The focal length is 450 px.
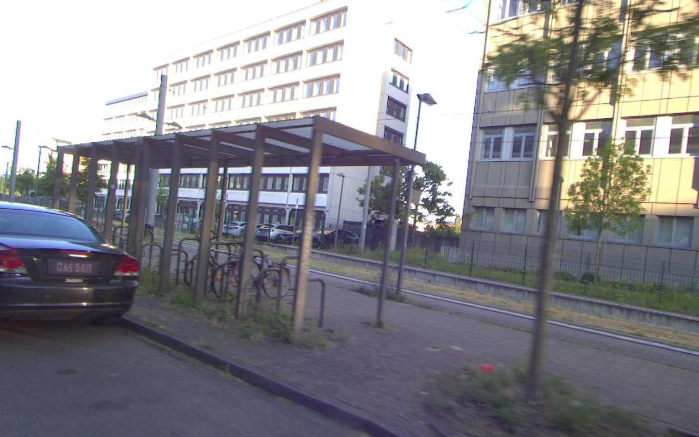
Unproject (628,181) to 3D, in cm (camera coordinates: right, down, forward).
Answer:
(1134, -145, 1757)

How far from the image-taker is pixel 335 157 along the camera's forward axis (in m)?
7.57

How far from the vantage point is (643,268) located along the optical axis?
909 inches

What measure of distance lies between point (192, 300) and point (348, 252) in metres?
19.1

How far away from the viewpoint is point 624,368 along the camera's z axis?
582 cm

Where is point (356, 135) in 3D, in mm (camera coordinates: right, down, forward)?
(100, -1084, 6148)

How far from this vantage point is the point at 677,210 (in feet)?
73.3

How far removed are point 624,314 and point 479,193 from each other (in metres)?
16.8

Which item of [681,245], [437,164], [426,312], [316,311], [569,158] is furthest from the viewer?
[437,164]

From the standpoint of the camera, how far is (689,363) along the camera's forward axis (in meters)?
6.53

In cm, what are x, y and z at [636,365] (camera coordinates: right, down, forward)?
(416, 204, 610)

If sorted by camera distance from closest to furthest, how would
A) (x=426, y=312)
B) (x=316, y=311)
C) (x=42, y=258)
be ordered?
(x=42, y=258) < (x=316, y=311) < (x=426, y=312)

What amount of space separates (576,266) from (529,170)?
6.58m

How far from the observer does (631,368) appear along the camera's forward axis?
5.81 m

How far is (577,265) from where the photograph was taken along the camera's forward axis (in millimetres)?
25391

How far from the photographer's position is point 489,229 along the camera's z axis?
2968cm

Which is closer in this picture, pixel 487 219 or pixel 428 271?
pixel 428 271

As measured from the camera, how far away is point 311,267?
5766 millimetres

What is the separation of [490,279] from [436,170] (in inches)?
454

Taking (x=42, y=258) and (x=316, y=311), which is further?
(x=316, y=311)

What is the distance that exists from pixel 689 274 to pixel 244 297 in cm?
2436

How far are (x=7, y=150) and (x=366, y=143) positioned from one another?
38588mm

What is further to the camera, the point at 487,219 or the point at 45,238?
the point at 487,219
